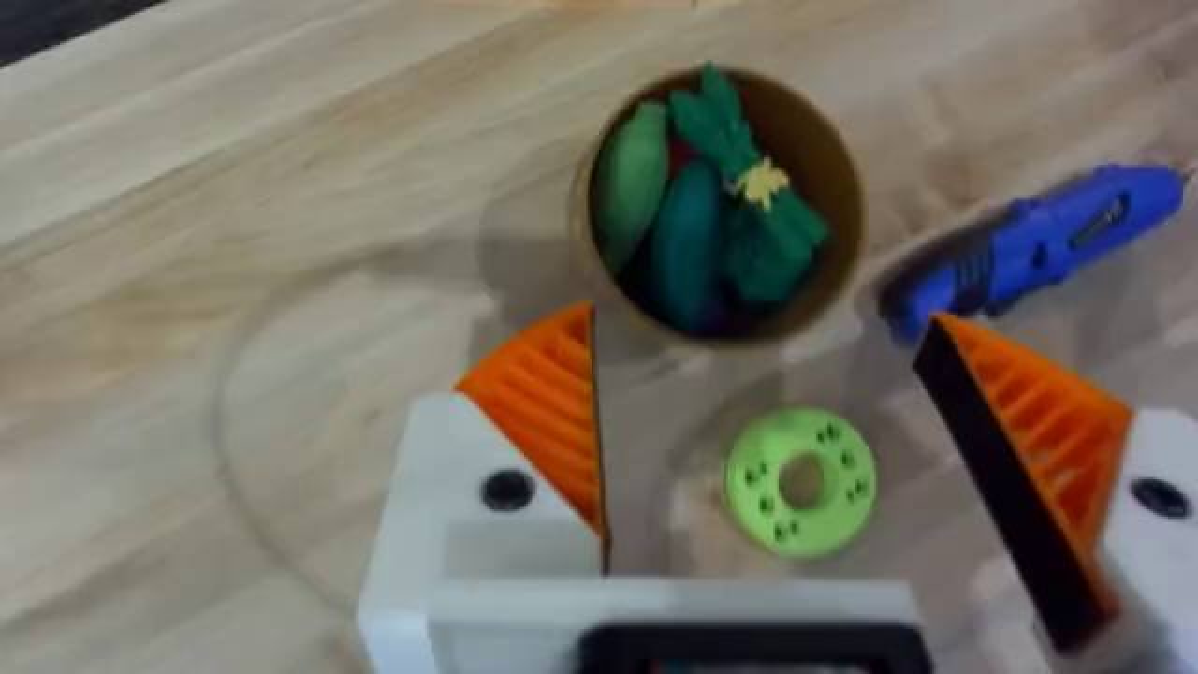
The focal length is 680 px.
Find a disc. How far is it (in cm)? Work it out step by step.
Position in the image: (800, 480)
Edges: (727, 483), (876, 483)
Size in the image = 876 - 727 = 149 px
Real size ~ 9.4 cm
Depth = focal length * real size / size in the image = 680 * 9.4 / 149 = 42.9 cm
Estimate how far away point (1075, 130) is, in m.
0.488
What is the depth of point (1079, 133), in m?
0.488
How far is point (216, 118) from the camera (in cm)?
40.9
